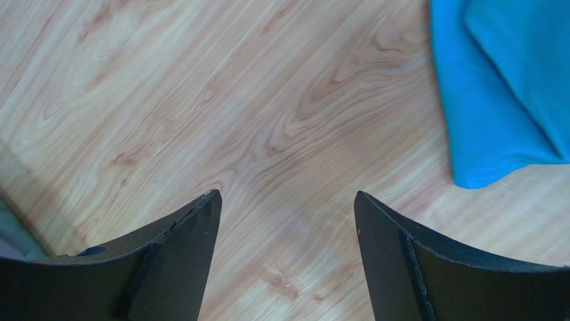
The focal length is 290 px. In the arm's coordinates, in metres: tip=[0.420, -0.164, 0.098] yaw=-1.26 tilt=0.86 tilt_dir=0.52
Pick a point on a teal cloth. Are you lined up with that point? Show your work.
Teal cloth: pixel (501, 48)
Spot straight below the gripper: (313, 183)
Offset right in the picture: about 0.121 m
Offset up in the picture: about 0.091 m
Picture right, in the arm's axes = (cos(yaw), sin(yaw)) = (cos(-1.26), sin(-1.26)) = (0.306, -0.952)
Picture up, in the arm's axes = (-sin(yaw), cos(yaw)) = (0.952, 0.306)
Move = offset right * picture right + offset up * picture up = 0.121 * (0.306, -0.952) + 0.091 * (0.952, 0.306) = (0.124, -0.087) m
Target = tip + move = (0.420, -0.164) + (0.124, -0.087) = (0.544, -0.251) m
Distance to move = sqrt(0.124^2 + (-0.087)^2) = 0.151 m
Lined up (within 0.02 m)? 0.151 >= 0.02, so no
